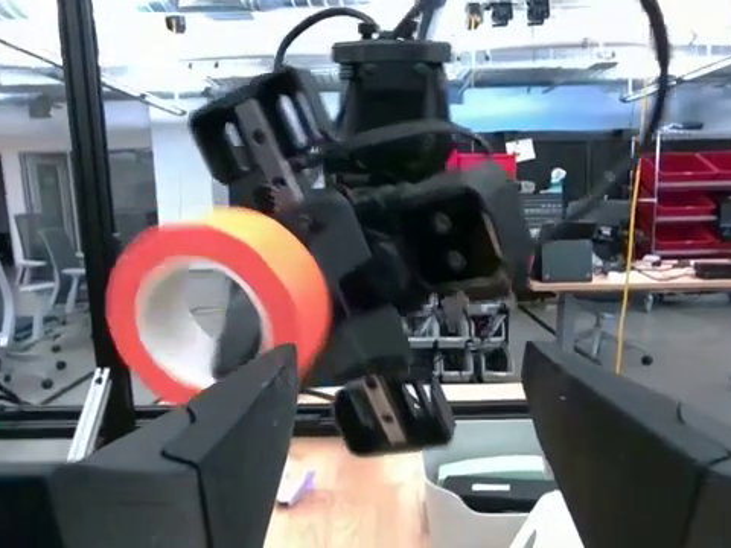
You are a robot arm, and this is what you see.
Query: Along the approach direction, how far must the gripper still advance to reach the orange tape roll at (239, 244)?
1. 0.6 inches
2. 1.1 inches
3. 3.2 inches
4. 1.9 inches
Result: 2
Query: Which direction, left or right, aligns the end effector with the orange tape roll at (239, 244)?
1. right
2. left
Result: 2
